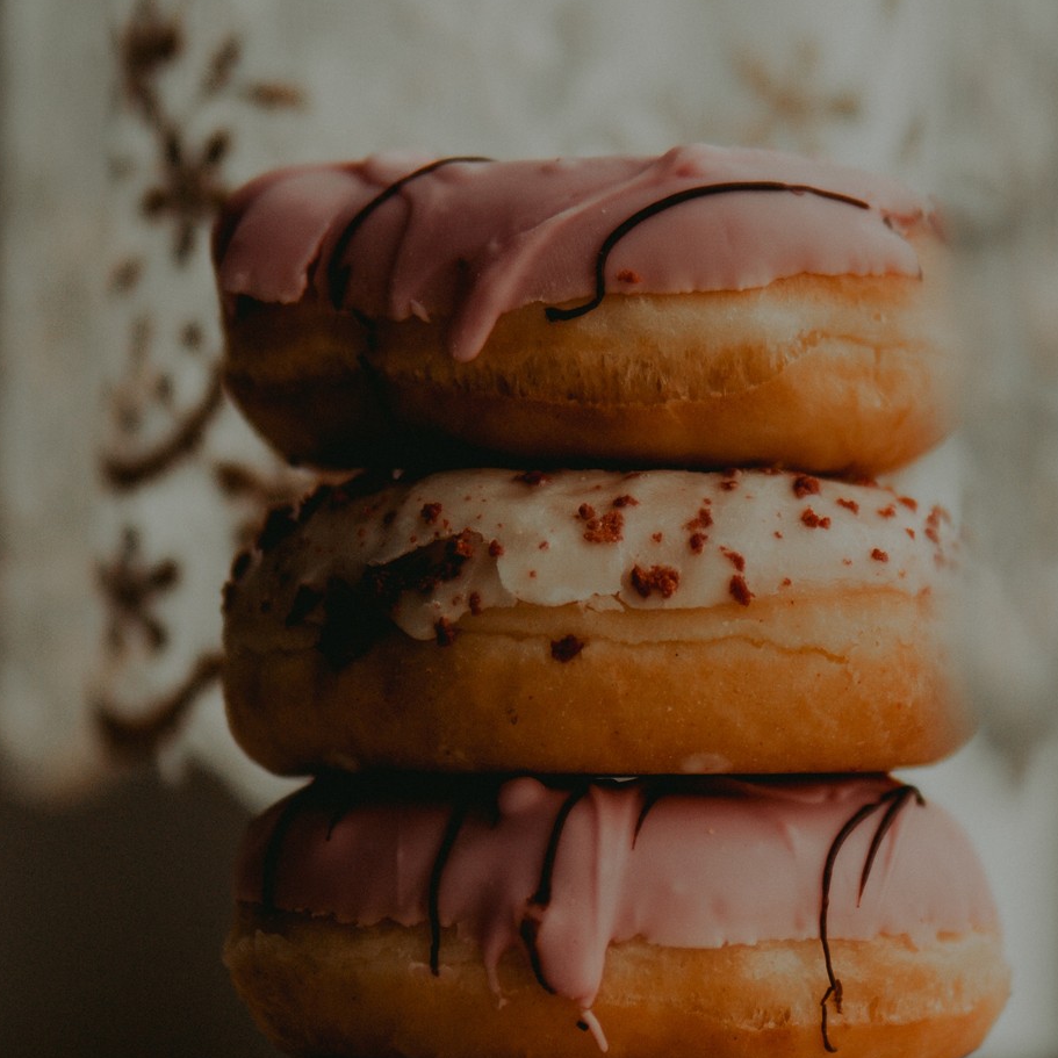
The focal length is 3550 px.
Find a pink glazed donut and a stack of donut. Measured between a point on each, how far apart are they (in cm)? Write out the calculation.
Pink glazed donut: at (616, 928), depth: about 42.0 cm
Stack of donut: at (592, 742), depth: about 42.2 cm
Gap across the image: about 2.2 cm
Depth gap = 42.2 - 42.0 = 0.2 cm
Total distance = sqrt(gap across the image^2 + depth gap^2) = sqrt(2.2^2 + 0.2^2) = 2.2 cm
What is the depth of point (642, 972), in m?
0.42
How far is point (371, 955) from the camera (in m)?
0.43
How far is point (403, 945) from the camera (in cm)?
42.5
